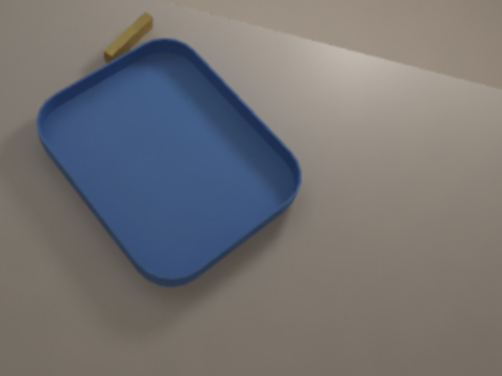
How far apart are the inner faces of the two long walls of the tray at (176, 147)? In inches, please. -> 9.7
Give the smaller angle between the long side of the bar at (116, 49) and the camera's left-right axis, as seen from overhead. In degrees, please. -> 56
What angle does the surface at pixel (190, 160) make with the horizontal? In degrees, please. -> 0
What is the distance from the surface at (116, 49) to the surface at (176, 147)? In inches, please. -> 6.8
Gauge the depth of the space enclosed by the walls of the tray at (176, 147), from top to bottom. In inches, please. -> 1.1
